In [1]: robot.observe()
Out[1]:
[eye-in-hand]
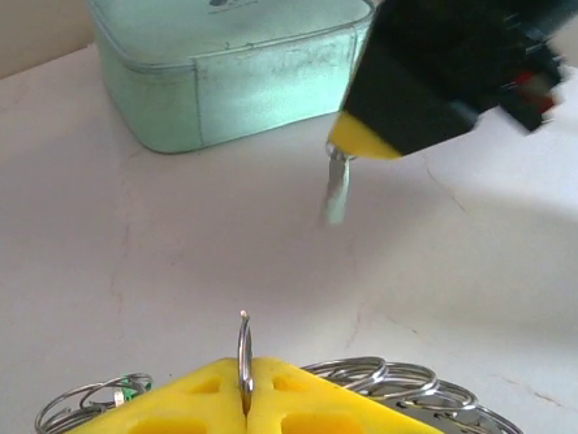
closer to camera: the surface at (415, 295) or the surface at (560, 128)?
surface at (415, 295)

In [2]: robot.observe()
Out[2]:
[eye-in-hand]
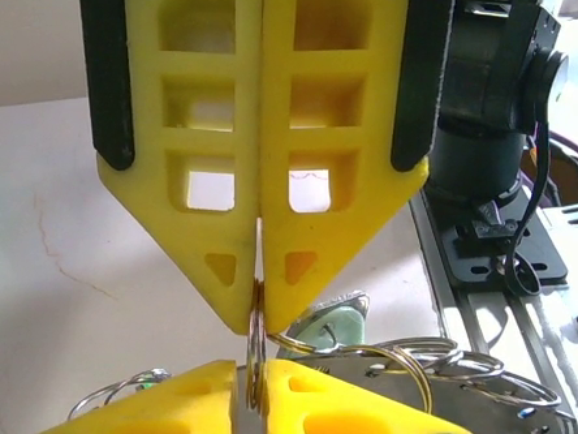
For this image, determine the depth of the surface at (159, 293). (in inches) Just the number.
14.0

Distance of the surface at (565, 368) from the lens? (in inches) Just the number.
11.5

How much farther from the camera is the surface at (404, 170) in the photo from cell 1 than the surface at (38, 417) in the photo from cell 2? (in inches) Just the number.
6.2

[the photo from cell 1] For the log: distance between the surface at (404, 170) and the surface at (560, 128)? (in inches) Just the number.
6.9

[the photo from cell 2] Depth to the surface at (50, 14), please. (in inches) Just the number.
24.3

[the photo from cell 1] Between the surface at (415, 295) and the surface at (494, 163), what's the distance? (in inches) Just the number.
6.9

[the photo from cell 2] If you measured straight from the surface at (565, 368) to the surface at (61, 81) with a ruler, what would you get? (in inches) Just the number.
26.0

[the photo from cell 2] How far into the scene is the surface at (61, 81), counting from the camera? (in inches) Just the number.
26.7

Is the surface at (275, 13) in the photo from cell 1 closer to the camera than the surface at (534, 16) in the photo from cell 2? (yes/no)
No.

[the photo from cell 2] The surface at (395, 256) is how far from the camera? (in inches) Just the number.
14.3

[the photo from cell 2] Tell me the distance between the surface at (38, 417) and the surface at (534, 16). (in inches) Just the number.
14.0

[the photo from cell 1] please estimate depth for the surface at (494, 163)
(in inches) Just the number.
18.1

